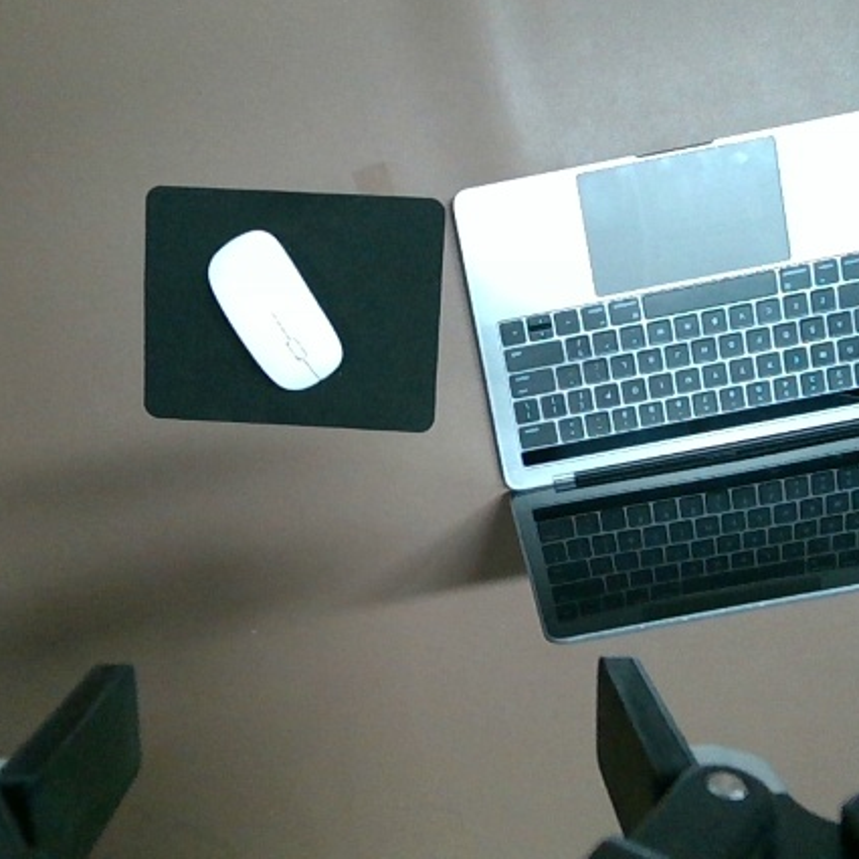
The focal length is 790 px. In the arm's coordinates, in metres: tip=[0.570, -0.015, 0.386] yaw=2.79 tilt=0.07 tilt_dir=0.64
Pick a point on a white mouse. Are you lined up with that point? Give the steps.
White mouse: pixel (273, 312)
Spot straight below the gripper: (426, 392)
Gap right in the picture ≈ -0.100 m
Gap up in the picture ≈ 0.059 m
Picture right, in the arm's axes = (cos(yaw), sin(yaw)) = (cos(2.79), sin(2.79)) = (-0.939, 0.344)
Picture up, in the arm's axes = (-sin(yaw), cos(yaw)) = (-0.344, -0.939)
Move = gap right · picture right + gap up · picture up = -0.100 · (-0.939, 0.344) + 0.059 · (-0.344, -0.939) = (0.074, -0.090) m
Goal = tip + move = (0.570, -0.015) + (0.074, -0.090) = (0.644, -0.105) m
Length of the move = √(0.074² + (-0.090)²) = 0.117 m
Lined up (within 0.02 m)? 0.117 ≥ 0.02, so no
